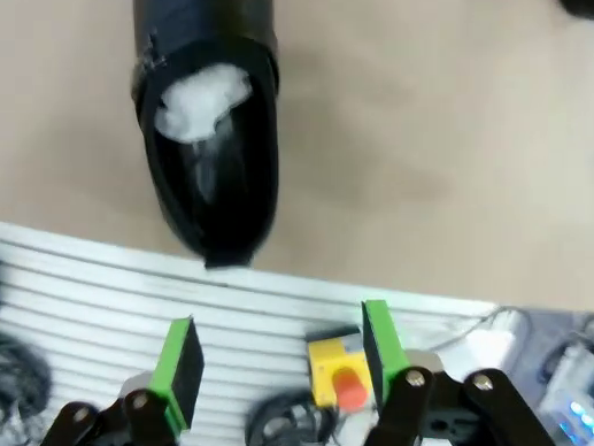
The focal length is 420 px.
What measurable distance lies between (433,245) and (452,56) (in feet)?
0.525

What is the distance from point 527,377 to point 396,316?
1.842 meters

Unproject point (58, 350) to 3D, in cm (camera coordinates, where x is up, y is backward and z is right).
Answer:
(-17.3, -47.9, -31.8)

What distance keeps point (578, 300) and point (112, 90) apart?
543 mm

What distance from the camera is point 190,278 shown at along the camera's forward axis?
1.557ft

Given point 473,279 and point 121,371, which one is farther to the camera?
point 121,371

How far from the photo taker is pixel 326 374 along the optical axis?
1.601 ft

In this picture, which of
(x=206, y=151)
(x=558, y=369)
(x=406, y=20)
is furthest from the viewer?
(x=558, y=369)

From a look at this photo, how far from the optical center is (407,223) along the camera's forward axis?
13.40 inches

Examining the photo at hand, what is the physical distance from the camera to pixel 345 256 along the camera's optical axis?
341 millimetres

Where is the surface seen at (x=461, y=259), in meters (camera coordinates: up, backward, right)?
(-0.034, -0.366, 0.152)

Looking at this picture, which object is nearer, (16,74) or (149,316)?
(16,74)

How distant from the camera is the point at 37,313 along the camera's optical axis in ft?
1.489

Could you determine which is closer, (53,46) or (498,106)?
(53,46)

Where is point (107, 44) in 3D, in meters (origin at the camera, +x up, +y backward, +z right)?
(0.122, -0.247, -0.129)

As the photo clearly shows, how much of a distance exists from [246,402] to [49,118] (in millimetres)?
467

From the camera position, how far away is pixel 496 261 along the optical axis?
0.377m

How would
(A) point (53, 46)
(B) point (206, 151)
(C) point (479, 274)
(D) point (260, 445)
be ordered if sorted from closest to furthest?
(B) point (206, 151)
(A) point (53, 46)
(C) point (479, 274)
(D) point (260, 445)

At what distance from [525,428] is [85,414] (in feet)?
0.355

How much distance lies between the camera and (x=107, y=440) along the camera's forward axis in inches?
3.53

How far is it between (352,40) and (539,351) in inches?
81.74

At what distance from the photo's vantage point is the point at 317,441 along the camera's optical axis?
584mm

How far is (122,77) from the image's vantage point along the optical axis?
258 mm
